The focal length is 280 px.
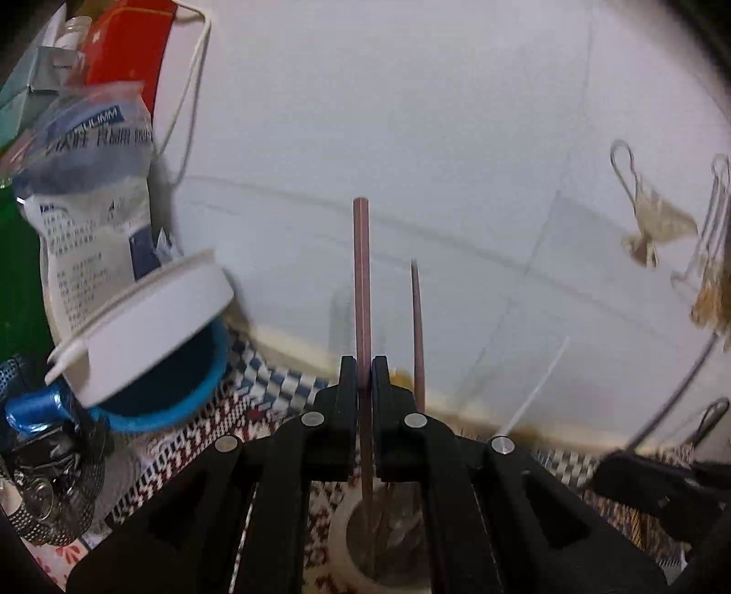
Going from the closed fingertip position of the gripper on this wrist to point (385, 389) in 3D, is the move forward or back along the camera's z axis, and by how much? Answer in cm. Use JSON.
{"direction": "back", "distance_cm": 3.6}

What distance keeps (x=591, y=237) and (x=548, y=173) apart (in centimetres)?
6.0

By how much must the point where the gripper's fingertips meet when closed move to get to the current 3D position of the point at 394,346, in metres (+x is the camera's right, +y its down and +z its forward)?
(0.026, 0.014, 0.127)

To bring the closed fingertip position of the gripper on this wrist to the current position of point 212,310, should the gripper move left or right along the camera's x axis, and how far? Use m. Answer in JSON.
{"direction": "left", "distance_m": 0.107}

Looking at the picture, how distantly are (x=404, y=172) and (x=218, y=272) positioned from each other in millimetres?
161

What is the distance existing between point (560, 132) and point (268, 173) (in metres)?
0.23

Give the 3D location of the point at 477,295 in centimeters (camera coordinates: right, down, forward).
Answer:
(8.8, 0.1, 21.0)

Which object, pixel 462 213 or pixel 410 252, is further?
pixel 410 252

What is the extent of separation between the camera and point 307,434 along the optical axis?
7.1 centimetres

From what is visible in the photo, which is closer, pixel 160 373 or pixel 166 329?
pixel 166 329

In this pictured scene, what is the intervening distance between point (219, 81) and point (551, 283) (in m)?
0.34

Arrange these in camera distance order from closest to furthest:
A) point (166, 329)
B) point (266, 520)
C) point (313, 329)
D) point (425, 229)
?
point (266, 520), point (166, 329), point (425, 229), point (313, 329)

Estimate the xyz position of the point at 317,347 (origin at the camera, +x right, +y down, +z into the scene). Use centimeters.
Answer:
(-5.1, 5.5, 28.7)

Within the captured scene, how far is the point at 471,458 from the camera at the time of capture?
2.53 inches

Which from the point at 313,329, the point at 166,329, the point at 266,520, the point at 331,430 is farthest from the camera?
the point at 313,329

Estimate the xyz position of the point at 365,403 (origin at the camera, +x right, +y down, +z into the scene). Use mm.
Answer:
(0, 47, 116)

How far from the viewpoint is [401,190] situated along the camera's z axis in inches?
7.51

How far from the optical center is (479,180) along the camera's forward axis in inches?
6.70

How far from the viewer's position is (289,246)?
0.24m

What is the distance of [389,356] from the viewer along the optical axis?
26.4 cm

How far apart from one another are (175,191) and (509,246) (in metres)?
0.34

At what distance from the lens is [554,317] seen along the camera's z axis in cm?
19.5

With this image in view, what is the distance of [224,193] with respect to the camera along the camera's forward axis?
23.5 cm

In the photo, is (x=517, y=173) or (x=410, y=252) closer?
(x=517, y=173)

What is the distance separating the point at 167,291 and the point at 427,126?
0.653ft

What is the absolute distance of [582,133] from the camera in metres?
0.13

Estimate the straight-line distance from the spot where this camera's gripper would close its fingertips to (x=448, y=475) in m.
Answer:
0.08
